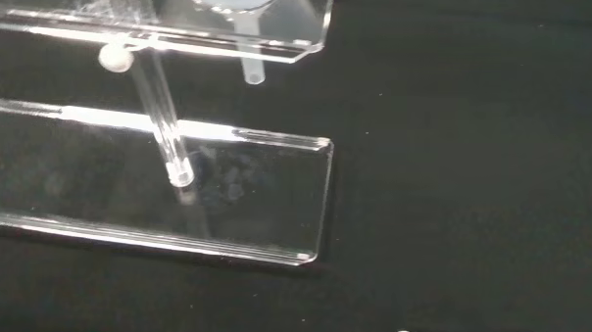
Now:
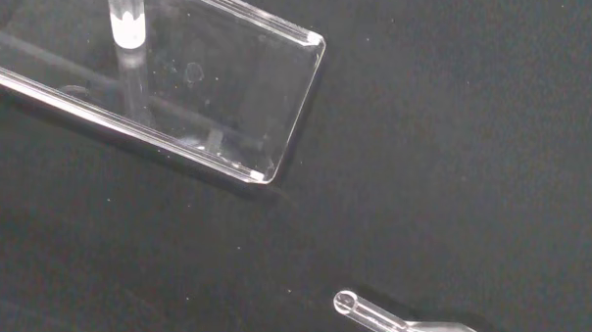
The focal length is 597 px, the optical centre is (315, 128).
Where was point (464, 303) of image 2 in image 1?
[509, 321]
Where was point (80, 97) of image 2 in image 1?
[153, 233]
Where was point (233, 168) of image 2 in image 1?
[283, 255]
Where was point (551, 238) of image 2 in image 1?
[571, 249]
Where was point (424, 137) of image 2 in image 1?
[435, 193]
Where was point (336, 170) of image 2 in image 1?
[368, 238]
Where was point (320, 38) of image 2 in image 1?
[328, 140]
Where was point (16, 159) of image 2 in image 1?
[114, 291]
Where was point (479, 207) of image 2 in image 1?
[499, 238]
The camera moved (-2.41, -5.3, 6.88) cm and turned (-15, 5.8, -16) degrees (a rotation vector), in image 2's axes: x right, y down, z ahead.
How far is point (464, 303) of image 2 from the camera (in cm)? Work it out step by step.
In image 1: (509, 321)
Lens distortion: small
Corrected for the turn = (509, 321) rotated by (15, -5.8, 16) degrees = (401, 191)
Disparity in y = 191 - 303 = -112 px
Pixels from centre = 191 - 128 = 63 px
Depth = (focal length * move down - pixels from centre * move ahead) / disparity = (597 * (-5.3) - 63 * 6.88) / (-112) = (-3164.1 - 433.44) / (-112) = -3597.54 / (-112) = 32.1 cm
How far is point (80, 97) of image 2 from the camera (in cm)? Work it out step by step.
In image 1: (153, 233)
Lens distortion: small
Corrected for the turn = (153, 233) rotated by (15, -5.8, 16) degrees = (85, 19)
Disparity in y = 19 - 97 = -78 px
Pixels from centre = 19 - 128 = -109 px
Depth = (focal length * move down - pixels from centre * move ahead) / disparity = (597 * (-5.3) - (-109) * 6.88) / (-78) = (-3164.1 - (-749.92)) / (-78) = -2414.18 / (-78) = 31.0 cm
